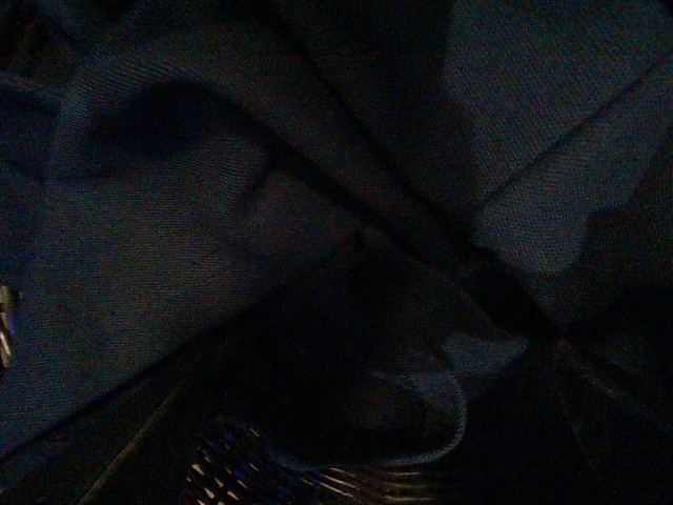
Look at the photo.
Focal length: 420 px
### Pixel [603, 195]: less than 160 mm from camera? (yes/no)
Yes.

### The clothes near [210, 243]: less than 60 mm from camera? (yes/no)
No.

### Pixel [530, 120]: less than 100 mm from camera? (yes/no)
Yes.

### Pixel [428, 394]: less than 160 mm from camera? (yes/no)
Yes.

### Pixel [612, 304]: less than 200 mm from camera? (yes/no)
Yes.

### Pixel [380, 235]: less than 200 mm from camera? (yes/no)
Yes.

